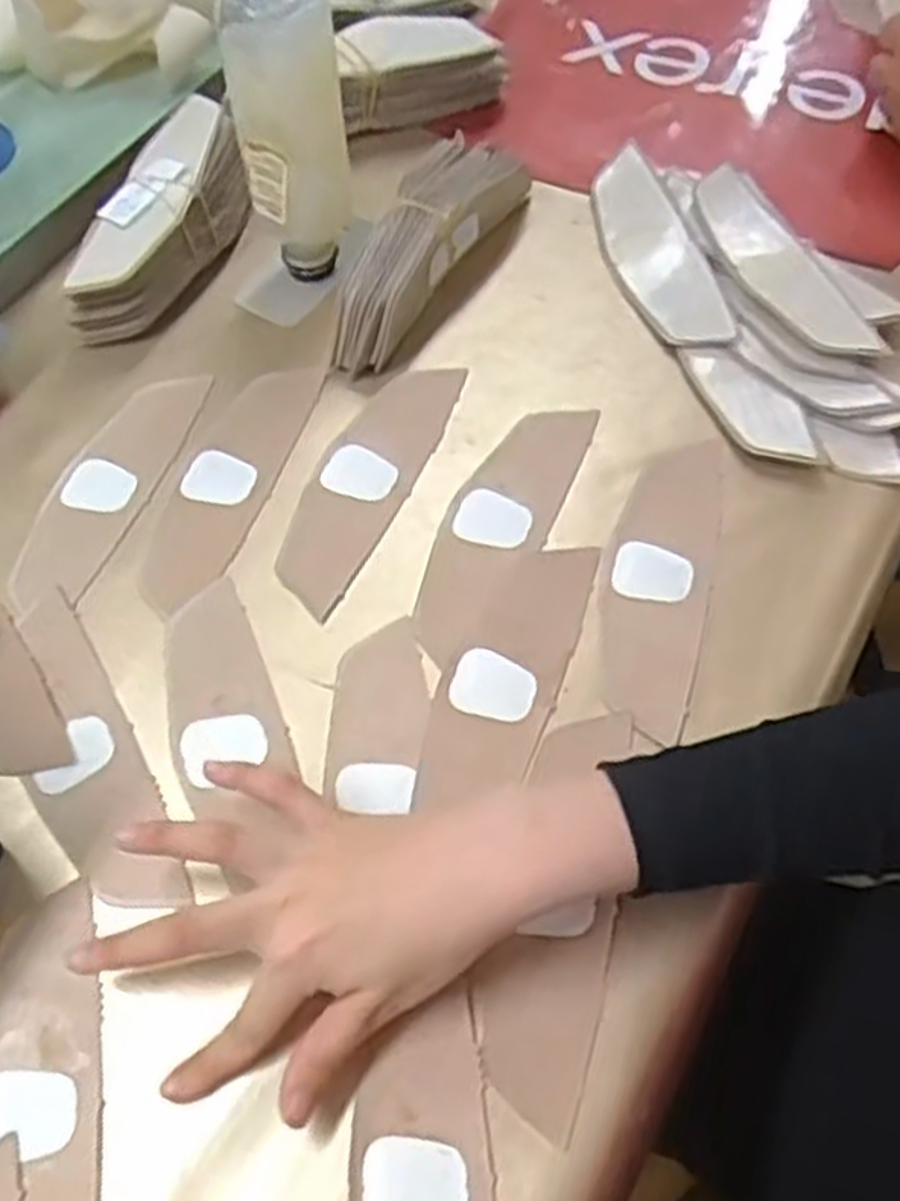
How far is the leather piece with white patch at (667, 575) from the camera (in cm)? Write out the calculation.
Endpoints: (711, 440), (655, 742)
Real span ≈ 15.4 cm
Span in the image = √((711 - 655)² + (742 - 440)²) = 307 px
Focal length ≈ 1070 px
Distance = focal length · real span / span in the image = 1070 · 15.4 / 307 = 53.7 cm
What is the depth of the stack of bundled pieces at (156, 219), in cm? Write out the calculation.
Endpoints: (236, 139), (73, 326)
Real span ≈ 15.0 cm
Span in the image = √((236 - 73)² + (326 - 139)²) = 248 px
Distance = focal length · real span / span in the image = 1070 · 15.0 / 248 = 64.7 cm
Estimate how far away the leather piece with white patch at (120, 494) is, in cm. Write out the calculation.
Endpoints: (180, 378), (20, 616)
Real span ≈ 15.7 cm
Span in the image = √((180 - 20)² + (616 - 378)²) = 287 px
Distance = focal length · real span / span in the image = 1070 · 15.7 / 287 = 58.5 cm
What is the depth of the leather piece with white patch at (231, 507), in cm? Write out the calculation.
Endpoints: (296, 369), (163, 618)
Real span ≈ 15.4 cm
Span in the image = √((296 - 163)² + (618 - 369)²) = 282 px
Distance = focal length · real span / span in the image = 1070 · 15.4 / 282 = 58.4 cm
